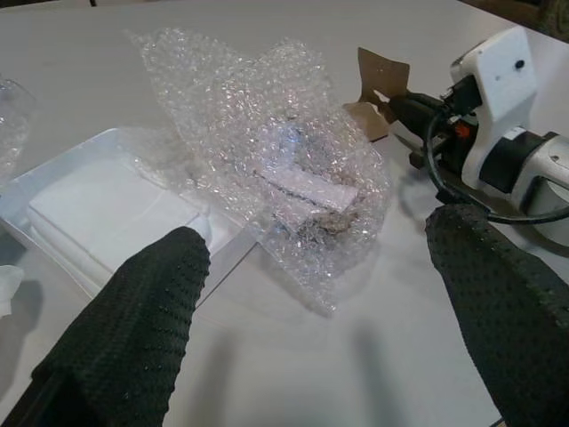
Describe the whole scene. Two dark, textured gripper fingers reach in over a pale tabletop. Between and beyond them are a crumpled bundle of bubble wrap and a shallow white box with folded white material inside. At the right is part of a white and black robotic device with a cable, next to a piece of brown cardboard or paper.
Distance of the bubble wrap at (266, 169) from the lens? around 23.8 centimeters
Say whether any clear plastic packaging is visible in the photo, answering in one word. Yes
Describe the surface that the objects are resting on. The objects are resting on a smooth, plain white or light grey tabletop.
